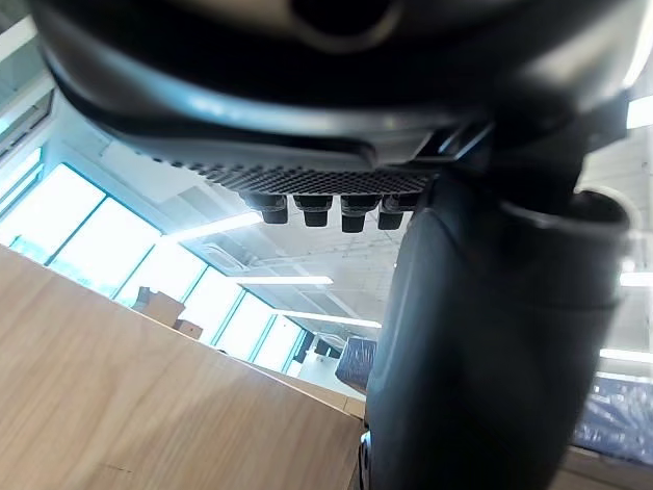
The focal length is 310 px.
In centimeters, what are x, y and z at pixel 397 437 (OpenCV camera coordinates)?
(1.5, 4.1, 6.3)

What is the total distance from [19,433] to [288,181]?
0.773 feet

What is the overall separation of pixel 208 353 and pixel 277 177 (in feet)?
0.699

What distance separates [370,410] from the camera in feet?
0.241

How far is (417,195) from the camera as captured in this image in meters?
0.087

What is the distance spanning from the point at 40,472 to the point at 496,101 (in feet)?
0.933

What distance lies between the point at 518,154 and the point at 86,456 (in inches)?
10.83

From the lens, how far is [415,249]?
0.061m

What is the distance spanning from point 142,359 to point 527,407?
9.54 inches

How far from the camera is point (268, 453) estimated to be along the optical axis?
253 mm

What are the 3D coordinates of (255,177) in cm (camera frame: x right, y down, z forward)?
(-1.6, -1.6, 7.4)

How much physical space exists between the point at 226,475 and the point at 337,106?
0.926ft

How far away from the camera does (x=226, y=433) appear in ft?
0.783

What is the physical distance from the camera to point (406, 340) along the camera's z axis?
0.061 meters

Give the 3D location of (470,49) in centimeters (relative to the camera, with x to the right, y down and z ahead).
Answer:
(1.9, -2.5, 4.1)

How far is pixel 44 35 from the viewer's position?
4.1 centimetres

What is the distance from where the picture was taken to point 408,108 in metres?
0.046

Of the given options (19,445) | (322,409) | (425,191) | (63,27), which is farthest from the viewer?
(322,409)

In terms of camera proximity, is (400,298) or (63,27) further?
(400,298)

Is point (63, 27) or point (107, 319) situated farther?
point (107, 319)

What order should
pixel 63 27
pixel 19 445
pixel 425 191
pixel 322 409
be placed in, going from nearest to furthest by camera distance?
pixel 63 27 < pixel 425 191 < pixel 19 445 < pixel 322 409

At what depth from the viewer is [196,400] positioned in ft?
0.763
